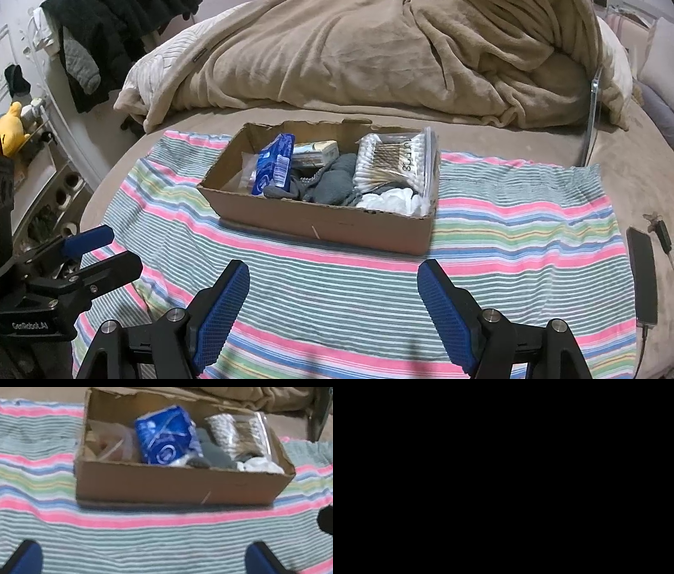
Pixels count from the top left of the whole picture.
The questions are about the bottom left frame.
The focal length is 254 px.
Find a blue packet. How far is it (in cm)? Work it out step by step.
Position in the image: (166, 437)
Edge pixels: (140, 446), (195, 430)
Size in pixels = √((195 − 140)² + (446 − 430)²) = 57 px
Physical size ≈ 5.9 cm
Distance = focal length × physical size / size in pixels = 254 × 5.9 / 57 = 26.3 cm
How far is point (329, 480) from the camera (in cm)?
40.8
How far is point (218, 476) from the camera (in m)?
0.248
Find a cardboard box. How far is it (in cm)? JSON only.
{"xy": [176, 489], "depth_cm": 26.2}
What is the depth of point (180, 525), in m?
0.267
